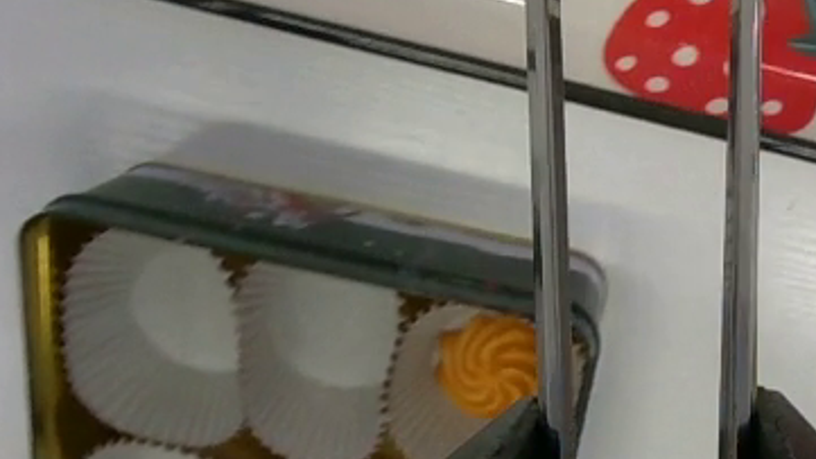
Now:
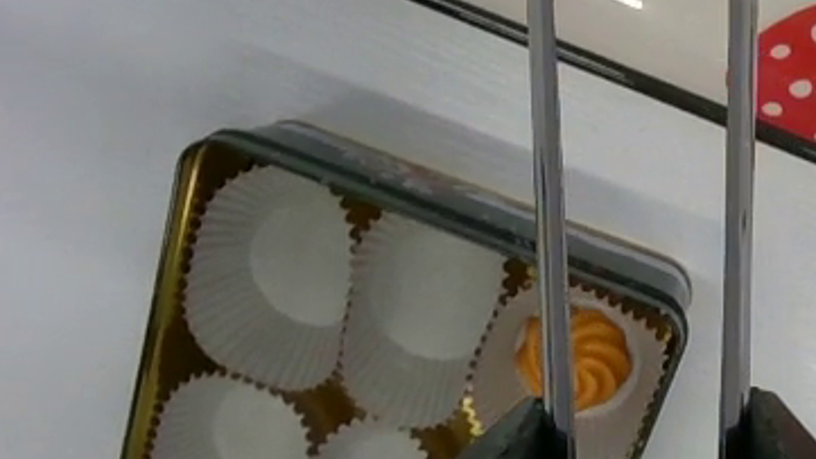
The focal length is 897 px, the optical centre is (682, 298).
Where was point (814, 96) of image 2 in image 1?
[700, 62]
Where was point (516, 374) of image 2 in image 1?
[440, 393]
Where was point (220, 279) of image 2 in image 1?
[105, 342]
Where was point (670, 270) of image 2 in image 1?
[579, 265]
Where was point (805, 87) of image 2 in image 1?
[689, 54]
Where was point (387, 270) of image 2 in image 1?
[280, 308]
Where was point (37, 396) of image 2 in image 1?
out of view
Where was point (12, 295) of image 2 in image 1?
out of view
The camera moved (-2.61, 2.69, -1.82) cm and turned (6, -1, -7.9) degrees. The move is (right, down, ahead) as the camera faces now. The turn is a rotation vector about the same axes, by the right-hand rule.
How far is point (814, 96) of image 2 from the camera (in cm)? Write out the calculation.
In image 1: (700, 62)
Lens distortion: small
With the camera's turn undone = (700, 62) rotated by (-6, 1, 7.9) degrees = (740, 165)
Disparity in x = 740 - 814 = -74 px
Pixels from centre = 740 - 682 = 58 px
Depth = (focal length · move right - pixels from centre · move ahead) / disparity = (897 · (-2.61) - 58 · (-1.82)) / (-74) = (-2341.17 - (-105.56)) / (-74) = -2235.61 / (-74) = 30.2 cm
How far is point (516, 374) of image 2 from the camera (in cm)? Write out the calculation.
In image 1: (440, 393)
Lens distortion: small
With the camera's turn undone = (440, 393) rotated by (-6, 1, 7.9) degrees = (436, 455)
Disparity in y = 455 - 374 = 81 px
Pixels from centre = 455 - 298 = 157 px
Depth = (focal length · move down - pixels from centre · move ahead) / disparity = (897 · 2.69 - 157 · (-1.82)) / 81 = (2412.93 - (-285.74)) / 81 = 2698.67 / 81 = 33.3 cm
